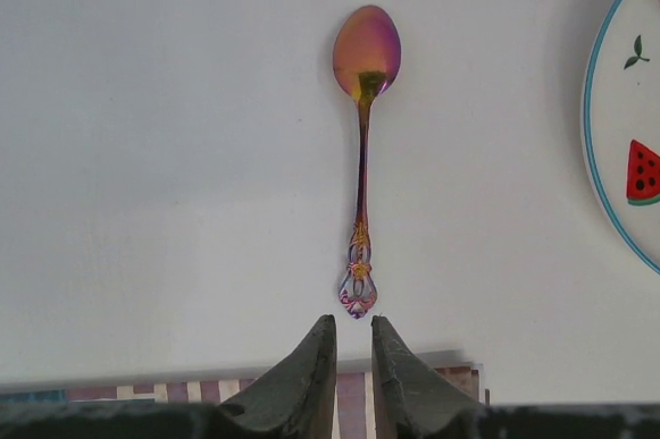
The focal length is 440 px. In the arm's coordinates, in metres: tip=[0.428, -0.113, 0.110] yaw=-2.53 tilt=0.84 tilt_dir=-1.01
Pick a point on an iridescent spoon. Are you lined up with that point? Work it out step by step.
Iridescent spoon: pixel (367, 51)
Spot straight below the gripper: (344, 300)
Gap right in the picture ~ 0.012 m
Gap up in the picture ~ 0.126 m
Picture right, in the arm's axes = (cos(yaw), sin(yaw)) = (cos(-2.53), sin(-2.53)) = (-0.819, -0.574)
Picture up, in the arm's axes = (-sin(yaw), cos(yaw)) = (0.574, -0.819)
Move = gap right * picture right + gap up * picture up = 0.012 * (-0.819, -0.574) + 0.126 * (0.574, -0.819) = (0.062, -0.110) m
New position = tip + move = (0.428, -0.113) + (0.062, -0.110) = (0.490, -0.223) m
Length of the move = sqrt(0.062**2 + (-0.110)**2) = 0.126 m
Lined up (within 0.02 m)? 0.126 >= 0.02, so no
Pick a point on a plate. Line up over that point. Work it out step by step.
Plate: pixel (649, 118)
Spot straight below the gripper: (344, 300)
Gap right in the picture ~ 0.169 m
Gap up in the picture ~ 0.099 m
Picture right, in the arm's axes = (cos(yaw), sin(yaw)) = (cos(-2.53), sin(-2.53)) = (-0.819, -0.574)
Picture up, in the arm's axes = (-sin(yaw), cos(yaw)) = (0.574, -0.819)
Move = gap right * picture right + gap up * picture up = 0.169 * (-0.819, -0.574) + 0.099 * (0.574, -0.819) = (-0.082, -0.178) m
New position = tip + move = (0.428, -0.113) + (-0.082, -0.178) = (0.346, -0.291) m
Length of the move = sqrt((-0.082)**2 + (-0.178)**2) = 0.196 m
Lined up before moving (within 0.02 m)? 0.196 >= 0.02, so no
